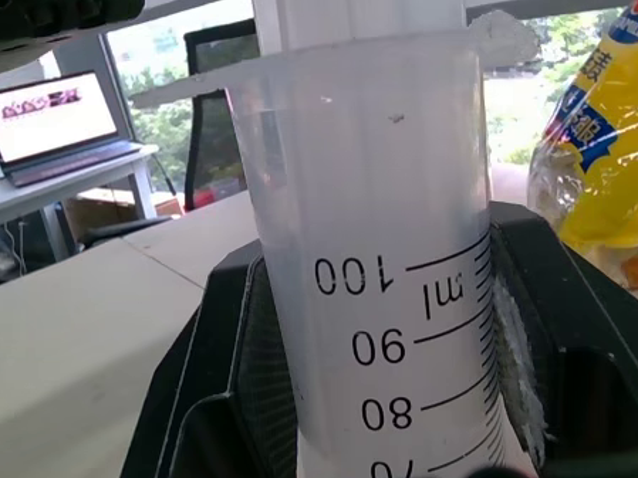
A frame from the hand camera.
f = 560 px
farther from camera: the surface at 623,153 or the surface at 306,471? Reply in plain English.
Answer: Between the surface at 623,153 and the surface at 306,471, the object deeper in the scene is the surface at 623,153.
From where the camera stands, is the surface at 277,168 or the surface at 94,10 closer? Reply in plain English.
Answer: Comparing the surface at 277,168 and the surface at 94,10, the smaller distance from the camera belongs to the surface at 277,168.
How far back from the lens is the surface at 358,305 (mm)? Reply in plain English.
Answer: The depth of the surface at 358,305 is 74 mm.
What distance is the surface at 418,78 from the camera at (mm)? Reply in plain English.
Answer: The depth of the surface at 418,78 is 66 mm.
How far away from the viewer does the surface at 279,368 sit (mm)? Reply in plain English.
Answer: In this image, the depth of the surface at 279,368 is roughly 81 mm.
distance from the surface at 623,153 to the surface at 358,305 (mm)? Reply in plain English.
Answer: The vector from the surface at 623,153 to the surface at 358,305 has a length of 246 mm.
Straight-line distance, the surface at 279,368 to the surface at 277,168 (mm)? Reply in plain English.
Answer: The real-world distance between the surface at 279,368 and the surface at 277,168 is approximately 29 mm.
